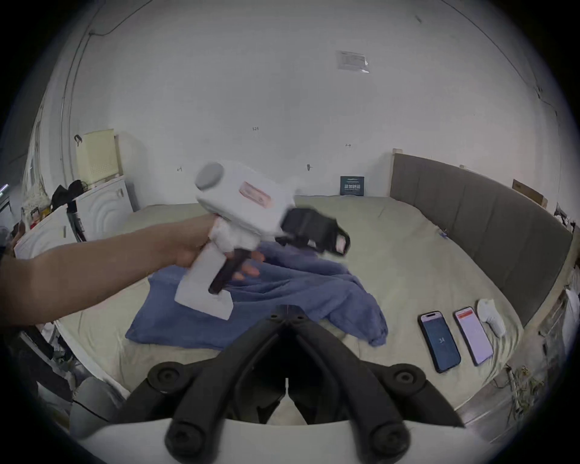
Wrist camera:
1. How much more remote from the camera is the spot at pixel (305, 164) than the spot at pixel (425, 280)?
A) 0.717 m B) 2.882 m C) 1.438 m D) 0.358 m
A
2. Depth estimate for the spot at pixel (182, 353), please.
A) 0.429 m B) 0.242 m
B
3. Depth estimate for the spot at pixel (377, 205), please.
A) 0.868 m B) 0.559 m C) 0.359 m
A
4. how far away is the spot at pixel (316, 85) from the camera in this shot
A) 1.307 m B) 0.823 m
B
